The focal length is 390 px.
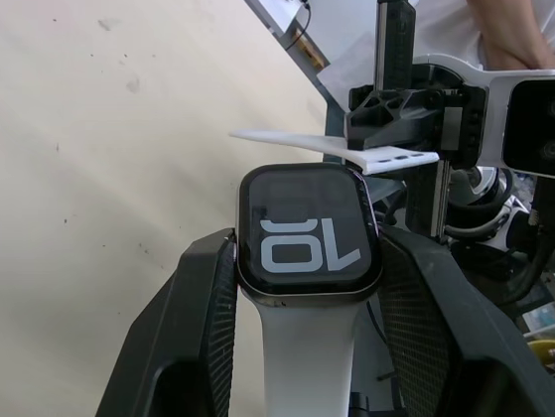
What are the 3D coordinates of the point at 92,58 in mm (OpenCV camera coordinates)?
(-117, -95, 240)

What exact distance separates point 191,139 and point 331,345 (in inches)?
8.41

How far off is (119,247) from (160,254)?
0.076 feet

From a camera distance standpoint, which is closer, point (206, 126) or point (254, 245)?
point (254, 245)

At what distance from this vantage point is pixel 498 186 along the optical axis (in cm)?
29.2

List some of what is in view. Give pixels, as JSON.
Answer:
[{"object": "person", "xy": [514, 18]}]

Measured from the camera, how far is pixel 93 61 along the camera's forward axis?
9.42 inches

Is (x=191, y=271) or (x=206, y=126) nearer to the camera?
(x=191, y=271)

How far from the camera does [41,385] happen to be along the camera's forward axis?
0.432 ft

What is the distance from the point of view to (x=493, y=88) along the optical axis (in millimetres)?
159

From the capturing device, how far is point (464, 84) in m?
0.167

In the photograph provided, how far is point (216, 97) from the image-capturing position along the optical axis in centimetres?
34.3

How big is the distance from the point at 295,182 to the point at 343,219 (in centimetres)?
1.8

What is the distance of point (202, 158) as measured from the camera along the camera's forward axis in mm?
275

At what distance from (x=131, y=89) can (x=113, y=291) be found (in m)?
0.143

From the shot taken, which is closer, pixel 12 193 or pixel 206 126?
pixel 12 193

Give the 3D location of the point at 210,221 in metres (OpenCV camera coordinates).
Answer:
(-0.043, 0.008, 0.247)

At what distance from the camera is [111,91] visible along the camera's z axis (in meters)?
0.238
